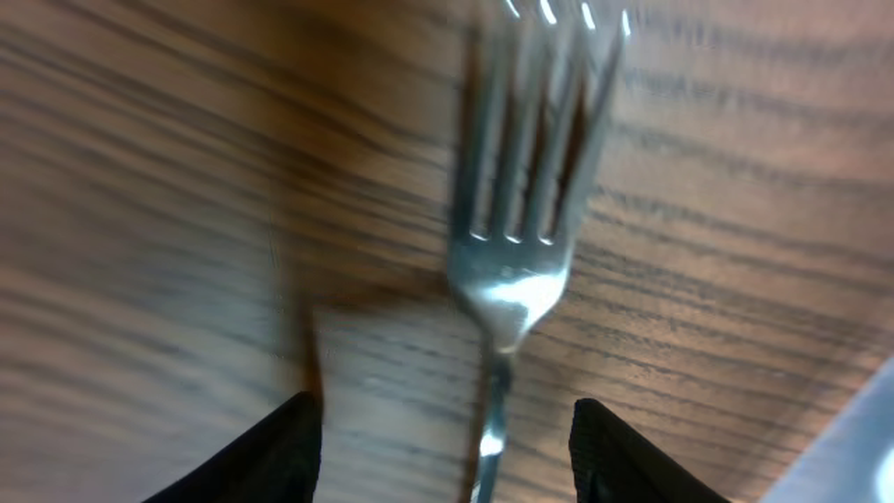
the fork in-plane fingertip correction: Right: 1 cm, then up: 3 cm.
